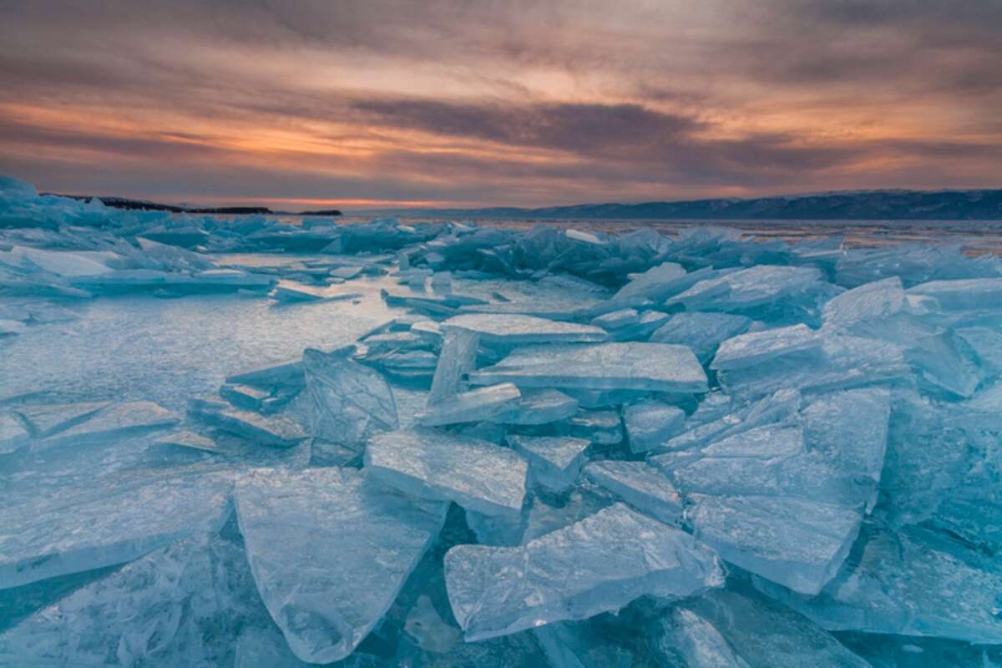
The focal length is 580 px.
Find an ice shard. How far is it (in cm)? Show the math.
Pixel: (575, 572)
Edges: (449, 594), (710, 550)
Apparent size = sqrt((710 - 449)**2 + (594 - 550)**2) = 265 px
Actual size ~ 78.0 cm
Depth = focal length * actual size / apparent size = 580 * 78.0 / 265 = 170.7 cm
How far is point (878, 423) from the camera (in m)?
2.359
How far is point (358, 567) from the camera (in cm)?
172.2
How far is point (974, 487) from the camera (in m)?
2.186
